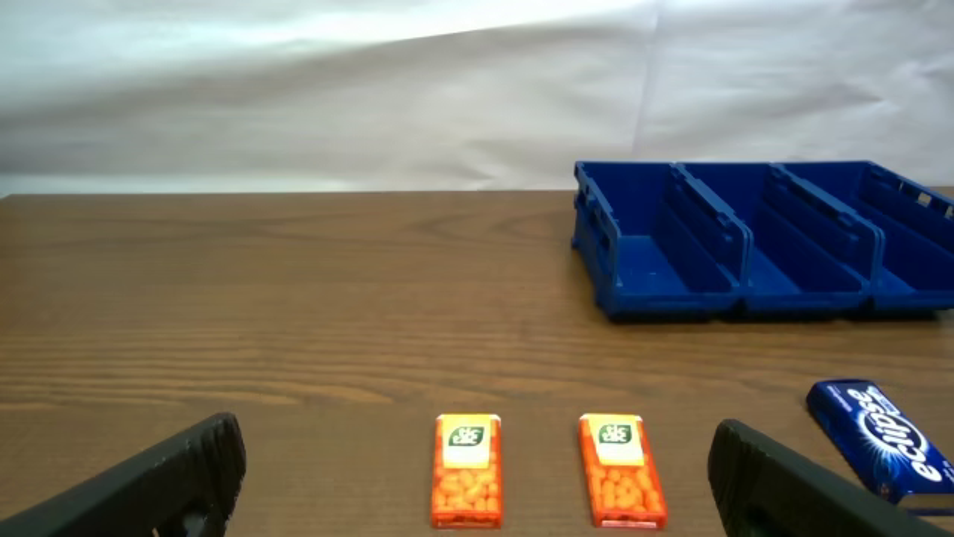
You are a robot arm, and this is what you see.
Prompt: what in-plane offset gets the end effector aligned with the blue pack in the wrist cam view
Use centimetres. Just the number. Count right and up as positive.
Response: 22.1, -13.1

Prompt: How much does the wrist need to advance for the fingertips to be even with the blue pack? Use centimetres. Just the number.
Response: 12.0

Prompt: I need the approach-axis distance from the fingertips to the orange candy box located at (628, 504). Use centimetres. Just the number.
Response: 10.0

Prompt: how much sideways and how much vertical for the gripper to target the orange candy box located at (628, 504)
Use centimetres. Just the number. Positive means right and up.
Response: 7.6, -14.2

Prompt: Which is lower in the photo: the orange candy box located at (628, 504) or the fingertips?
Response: the orange candy box located at (628, 504)

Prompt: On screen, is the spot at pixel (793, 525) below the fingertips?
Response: yes

